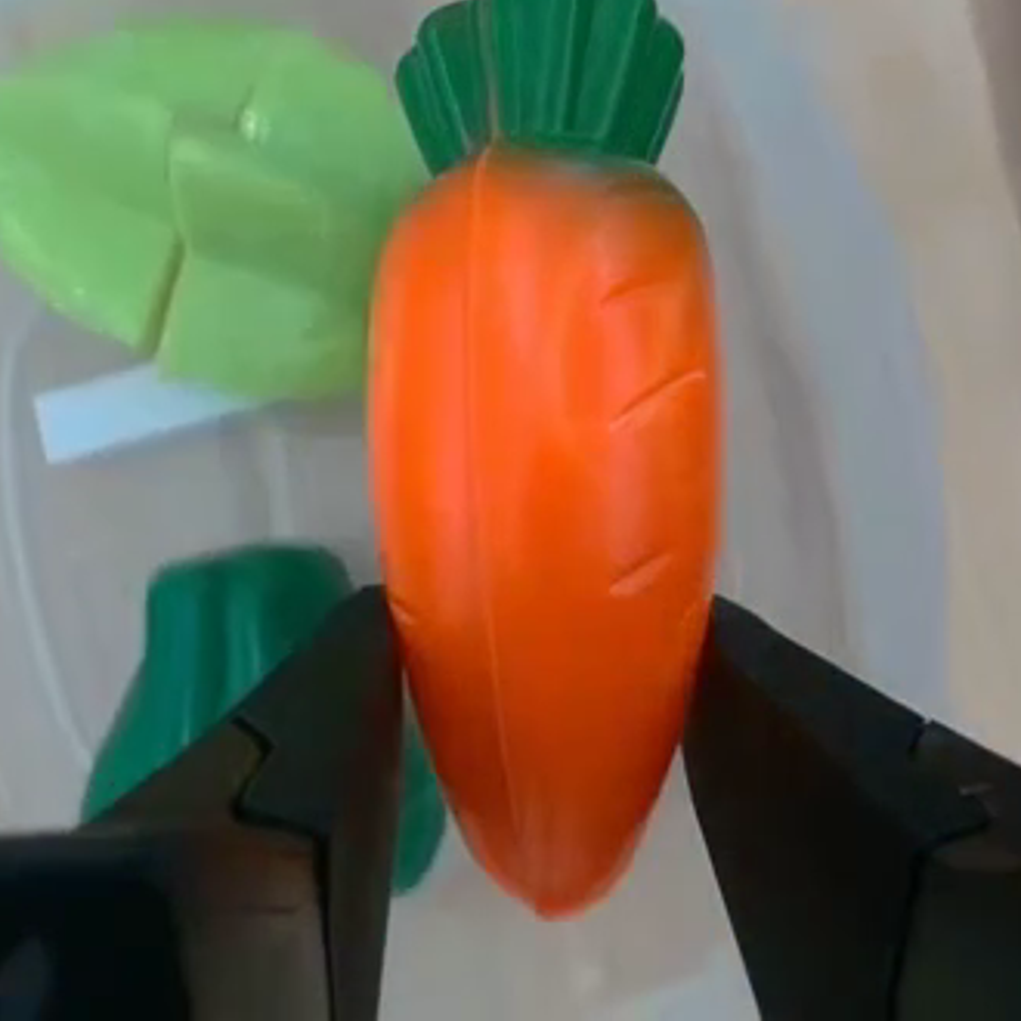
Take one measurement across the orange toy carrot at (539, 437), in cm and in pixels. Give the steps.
True size ≈ 3.4 cm
Edges: (373, 444), (719, 431)
Apparent size = √((719 - 373)² + (444 - 431)²) = 346 px
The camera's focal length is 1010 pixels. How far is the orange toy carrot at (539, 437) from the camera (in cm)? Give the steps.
Distance = focal length × true size / apparent size = 1010 × 3.4 / 346 = 9.9 cm
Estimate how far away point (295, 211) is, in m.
0.133
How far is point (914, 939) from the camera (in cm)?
6.2
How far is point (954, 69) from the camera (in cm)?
17.1
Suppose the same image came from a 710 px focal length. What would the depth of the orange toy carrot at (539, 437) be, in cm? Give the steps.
Distance = focal length × true size / apparent size = 710 × 3.4 / 346 = 7.0 cm
